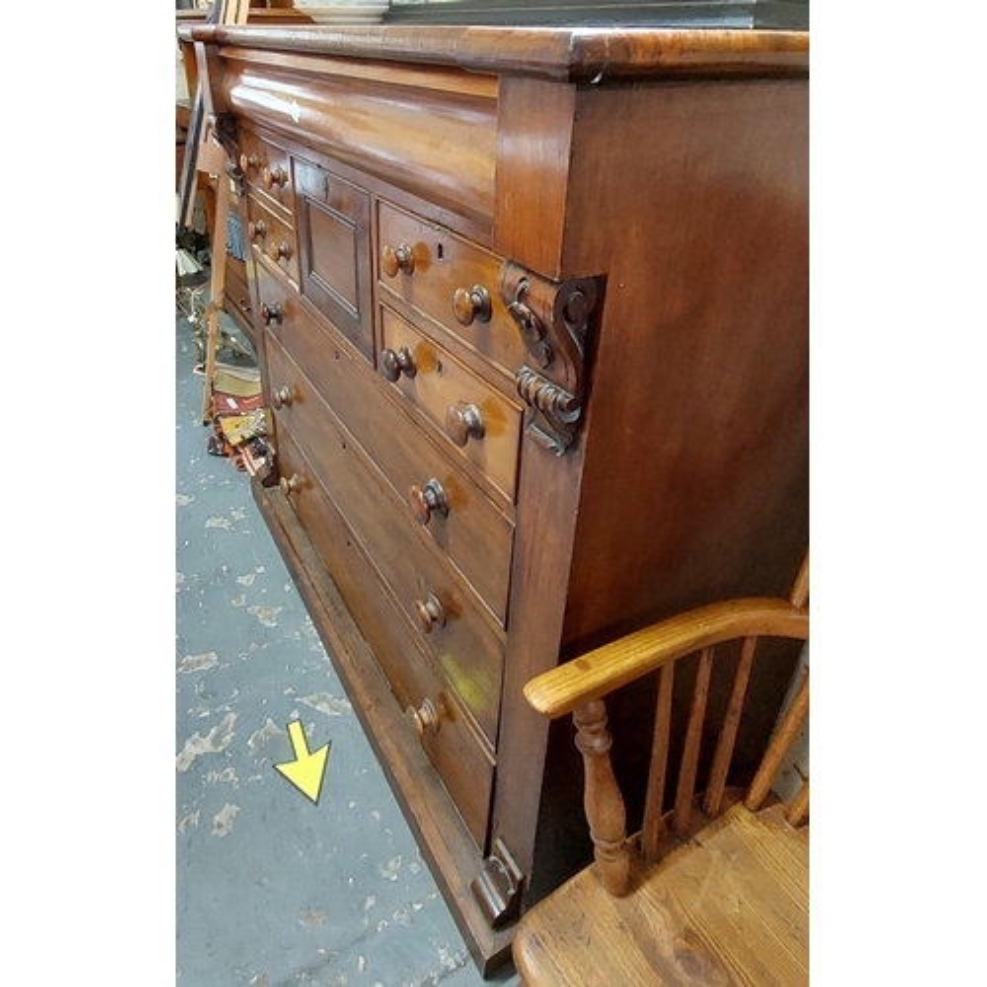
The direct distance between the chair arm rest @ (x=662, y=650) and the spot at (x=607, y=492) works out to 0.179 m.
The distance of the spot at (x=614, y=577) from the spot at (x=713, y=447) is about 0.180 m.
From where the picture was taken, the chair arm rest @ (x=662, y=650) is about 1.024 m away.
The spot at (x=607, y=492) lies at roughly 1.000 m from the camera.
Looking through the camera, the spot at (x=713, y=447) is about 1.069 m away.
